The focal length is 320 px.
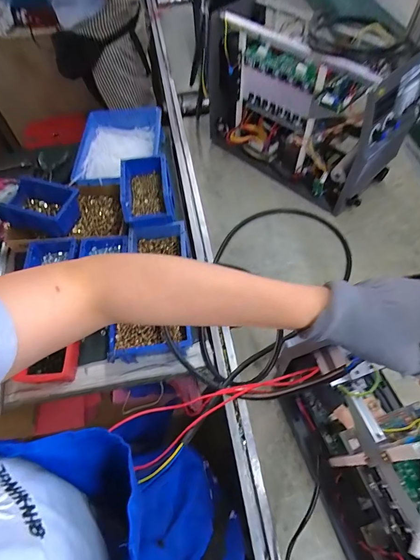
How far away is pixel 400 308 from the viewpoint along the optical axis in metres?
0.26

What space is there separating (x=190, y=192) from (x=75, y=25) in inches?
27.66

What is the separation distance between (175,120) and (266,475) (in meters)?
1.01

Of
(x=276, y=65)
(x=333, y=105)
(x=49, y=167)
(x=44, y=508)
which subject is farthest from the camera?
(x=49, y=167)

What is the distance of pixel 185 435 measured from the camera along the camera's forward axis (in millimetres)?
473

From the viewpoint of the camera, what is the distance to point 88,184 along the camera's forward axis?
0.79m

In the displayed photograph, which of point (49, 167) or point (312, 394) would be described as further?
point (49, 167)

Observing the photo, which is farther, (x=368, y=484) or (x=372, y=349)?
(x=368, y=484)

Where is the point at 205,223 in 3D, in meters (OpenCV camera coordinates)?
(-0.011, -0.144, 0.833)

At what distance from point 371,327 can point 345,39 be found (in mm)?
721

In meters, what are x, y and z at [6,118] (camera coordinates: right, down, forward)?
(-0.990, -0.779, 1.603)

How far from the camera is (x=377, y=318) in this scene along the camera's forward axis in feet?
0.84

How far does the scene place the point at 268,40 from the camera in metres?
0.75

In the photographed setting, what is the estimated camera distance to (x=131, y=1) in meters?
1.04

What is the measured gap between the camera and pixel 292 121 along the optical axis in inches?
31.34

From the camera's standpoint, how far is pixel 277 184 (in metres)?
0.87

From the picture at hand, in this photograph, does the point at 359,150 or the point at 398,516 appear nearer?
the point at 398,516

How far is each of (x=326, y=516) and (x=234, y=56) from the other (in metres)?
0.95

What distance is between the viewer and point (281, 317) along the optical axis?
0.896ft

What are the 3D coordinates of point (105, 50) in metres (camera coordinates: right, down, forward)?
(-0.339, -0.740, 1.082)

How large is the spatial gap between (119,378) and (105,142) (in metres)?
0.67

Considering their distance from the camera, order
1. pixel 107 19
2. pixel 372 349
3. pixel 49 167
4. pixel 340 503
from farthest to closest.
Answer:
pixel 107 19, pixel 49 167, pixel 340 503, pixel 372 349

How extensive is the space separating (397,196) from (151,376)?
74.4cm
